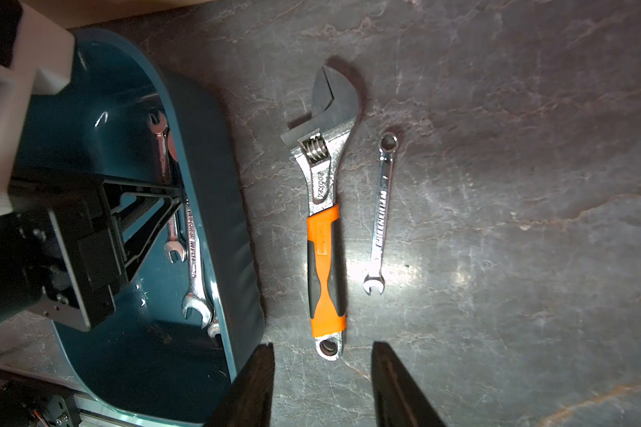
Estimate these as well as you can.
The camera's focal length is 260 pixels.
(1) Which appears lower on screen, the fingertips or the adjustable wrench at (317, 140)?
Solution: The fingertips.
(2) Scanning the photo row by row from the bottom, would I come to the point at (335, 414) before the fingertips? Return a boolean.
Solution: True.
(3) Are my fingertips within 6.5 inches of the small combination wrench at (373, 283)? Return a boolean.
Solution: True
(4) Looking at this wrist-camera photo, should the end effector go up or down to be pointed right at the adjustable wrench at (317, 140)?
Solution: Up.
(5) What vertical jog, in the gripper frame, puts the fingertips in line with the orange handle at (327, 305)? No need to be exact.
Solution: Down: 2 inches.
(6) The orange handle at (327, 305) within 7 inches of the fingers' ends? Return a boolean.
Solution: True
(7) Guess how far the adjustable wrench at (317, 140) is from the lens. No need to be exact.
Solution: 7 inches.
